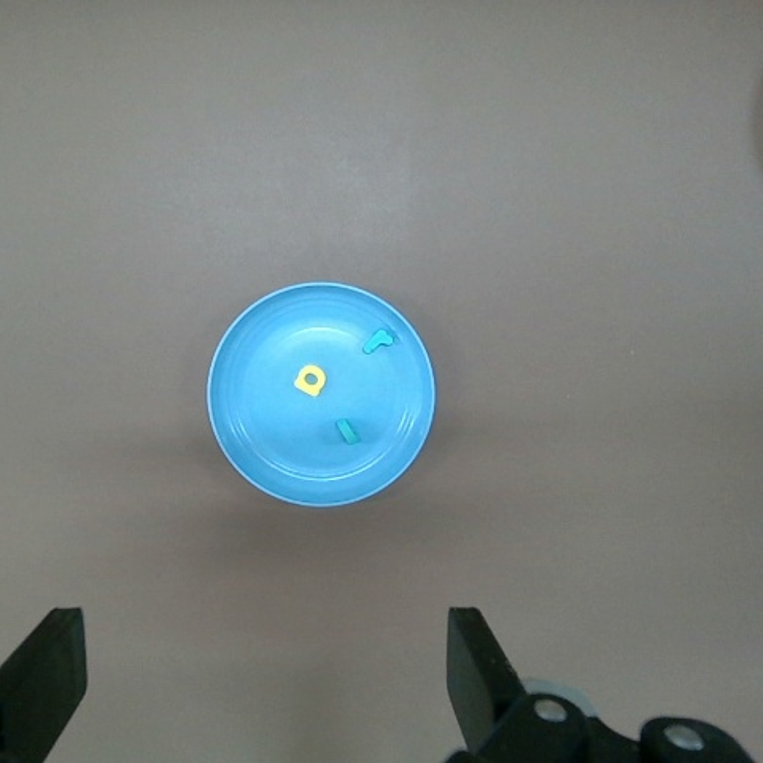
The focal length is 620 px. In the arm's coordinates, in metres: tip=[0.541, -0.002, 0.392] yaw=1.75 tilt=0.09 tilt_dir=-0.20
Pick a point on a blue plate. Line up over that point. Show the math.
Blue plate: pixel (321, 390)
Going straight down, the gripper lands at: (310, 382)
Gap right in the picture ≈ 0.010 m
Gap up in the picture ≈ -0.007 m
Picture right, in the arm's axes = (cos(yaw), sin(yaw)) = (cos(1.75), sin(1.75)) = (-0.178, 0.984)
Picture up, in the arm's axes = (-sin(yaw), cos(yaw)) = (-0.984, -0.178)
Move = gap right * picture right + gap up * picture up = 0.010 * (-0.178, 0.984) + (-0.007) * (-0.984, -0.178) = (0.005, 0.011) m
Target = tip + move = (0.541, -0.002) + (0.005, 0.011) = (0.546, 0.009) m
Distance to move = sqrt(0.005^2 + 0.011^2) = 0.012 m
Lined up before moving (within 0.02 m)? 0.012 < 0.02, so yes
